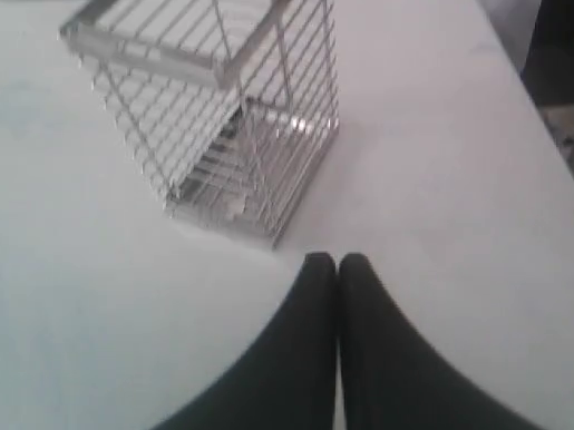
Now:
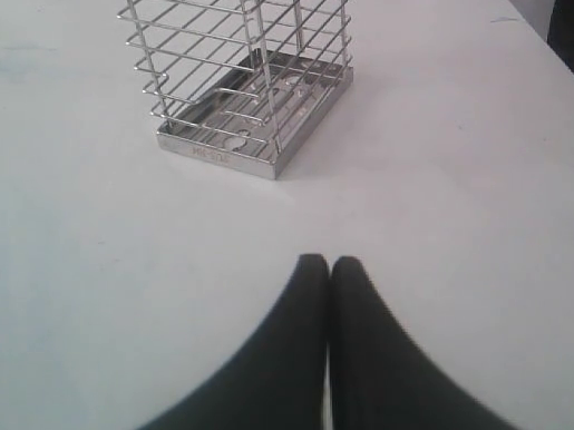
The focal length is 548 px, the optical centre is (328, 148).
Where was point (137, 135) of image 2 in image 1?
[143, 196]
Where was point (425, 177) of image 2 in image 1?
[403, 251]
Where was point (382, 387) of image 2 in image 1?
on the gripper
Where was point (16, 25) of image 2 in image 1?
[2, 43]
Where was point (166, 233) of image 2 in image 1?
[181, 313]
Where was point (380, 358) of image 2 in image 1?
on the gripper
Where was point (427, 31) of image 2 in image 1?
[408, 63]
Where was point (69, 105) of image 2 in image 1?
[73, 156]
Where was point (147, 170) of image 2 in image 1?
[157, 240]
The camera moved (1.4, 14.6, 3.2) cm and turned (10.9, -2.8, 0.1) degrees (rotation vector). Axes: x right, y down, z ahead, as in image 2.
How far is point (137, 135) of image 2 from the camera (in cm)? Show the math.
In image 1: (143, 196)
Lens distortion: small
Without the rotation = (143, 196) rotated by (-10.9, 2.8, -0.1) degrees = (167, 303)
Shift in y = 303 - 135 = 168 px
Pixels from centre = 303 - 148 = 155 px
Depth = (focal length · move down - pixels from centre · move ahead) / shift = (548 · 14.6 - 155 · 3.2) / 168 = (8000.8 - 496) / 168 = 7504.8 / 168 = 44.7 cm
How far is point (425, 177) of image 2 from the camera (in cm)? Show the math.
In image 1: (403, 251)
Lens distortion: small
Without the rotation = (403, 251) rotated by (-10.9, 2.8, -0.1) degrees = (436, 366)
Shift in y = 366 - 177 = 189 px
Pixels from centre = 366 - 148 = 218 px
Depth = (focal length · move down - pixels from centre · move ahead) / shift = (548 · 14.6 - 218 · 3.2) / 189 = (8000.8 - 697.6) / 189 = 7303.2 / 189 = 38.6 cm
